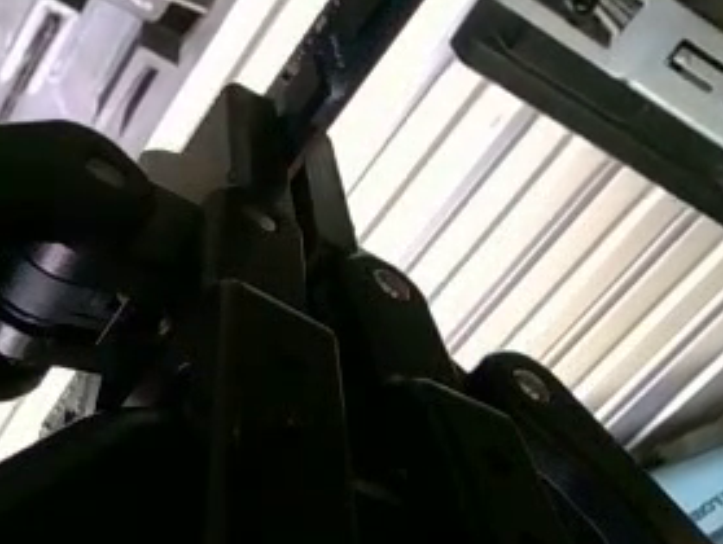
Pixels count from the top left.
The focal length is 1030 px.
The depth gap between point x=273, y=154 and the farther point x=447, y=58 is 22.5 cm.
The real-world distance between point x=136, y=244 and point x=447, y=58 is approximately 27.4 cm.
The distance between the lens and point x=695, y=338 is 44.3 cm.
